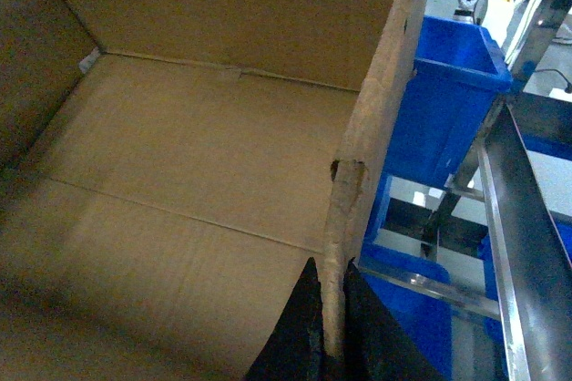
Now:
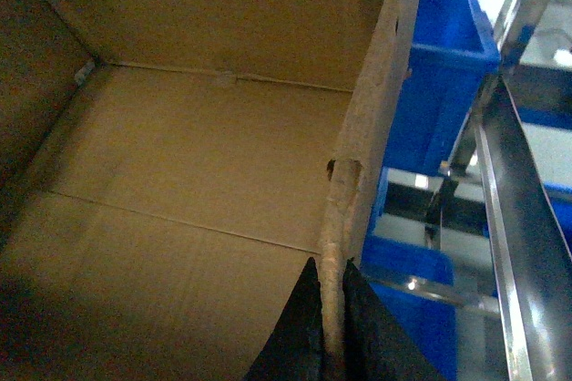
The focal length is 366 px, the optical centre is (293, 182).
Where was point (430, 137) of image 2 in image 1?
[441, 150]
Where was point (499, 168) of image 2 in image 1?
[501, 187]
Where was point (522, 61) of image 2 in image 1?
[525, 91]
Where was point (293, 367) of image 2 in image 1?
on the gripper
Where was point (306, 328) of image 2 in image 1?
on the gripper
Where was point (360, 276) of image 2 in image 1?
on the gripper
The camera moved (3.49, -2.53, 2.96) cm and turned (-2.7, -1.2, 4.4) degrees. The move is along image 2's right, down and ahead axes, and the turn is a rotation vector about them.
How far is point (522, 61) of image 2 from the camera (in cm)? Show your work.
Same point in image 1: (525, 91)
Lens distortion: small
Without the rotation = (525, 91) rotated by (2.7, 1.2, -4.4) degrees = (531, 53)
Shift in x = 531 − 522 = 9 px, too small to triangulate
Depth ≈ 62.0 cm
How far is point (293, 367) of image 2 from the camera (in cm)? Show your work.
Same point in image 1: it moves with the camera, so can't triangulate
Depth ≈ 6.2 cm
